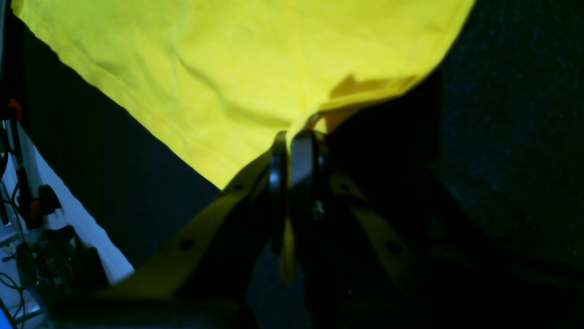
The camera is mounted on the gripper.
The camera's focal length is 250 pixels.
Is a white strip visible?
yes
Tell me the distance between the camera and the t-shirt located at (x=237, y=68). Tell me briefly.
Roughly 14.4 cm.
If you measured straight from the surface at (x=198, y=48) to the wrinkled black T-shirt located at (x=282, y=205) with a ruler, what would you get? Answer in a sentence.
I'd need a view that shows the wrinkled black T-shirt, and this one doesn't.
